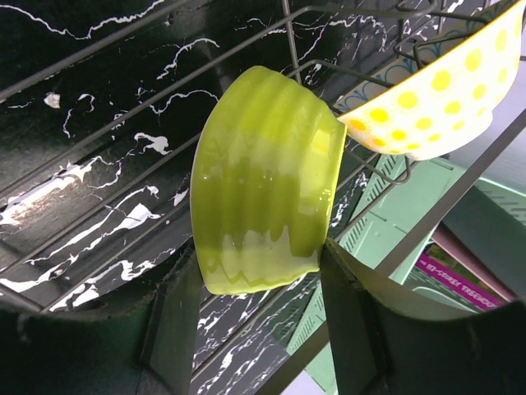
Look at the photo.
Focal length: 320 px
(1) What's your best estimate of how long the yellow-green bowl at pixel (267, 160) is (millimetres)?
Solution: 91
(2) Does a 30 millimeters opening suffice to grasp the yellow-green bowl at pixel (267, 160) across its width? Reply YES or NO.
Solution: NO.
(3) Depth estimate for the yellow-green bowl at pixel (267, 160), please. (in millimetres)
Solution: 111
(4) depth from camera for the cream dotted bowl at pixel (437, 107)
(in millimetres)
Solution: 158
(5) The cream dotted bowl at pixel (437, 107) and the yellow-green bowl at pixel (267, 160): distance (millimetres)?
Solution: 102
